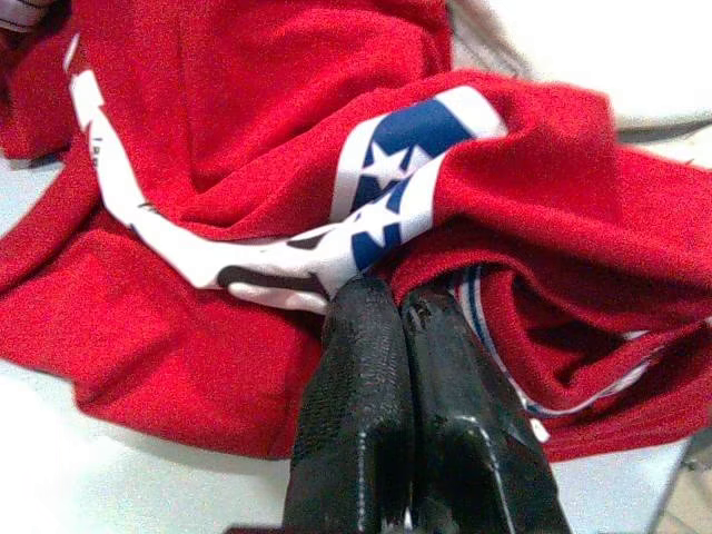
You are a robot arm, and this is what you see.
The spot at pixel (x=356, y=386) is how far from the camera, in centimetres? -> approx. 6.3 centimetres
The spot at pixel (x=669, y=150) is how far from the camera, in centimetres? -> approx. 17.4 centimetres
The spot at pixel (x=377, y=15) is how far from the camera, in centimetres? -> approx. 13.7 centimetres
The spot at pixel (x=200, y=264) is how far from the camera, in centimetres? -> approx. 12.0 centimetres
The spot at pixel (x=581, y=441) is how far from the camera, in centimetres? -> approx. 11.6 centimetres
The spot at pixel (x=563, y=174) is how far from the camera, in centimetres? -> approx. 8.7 centimetres
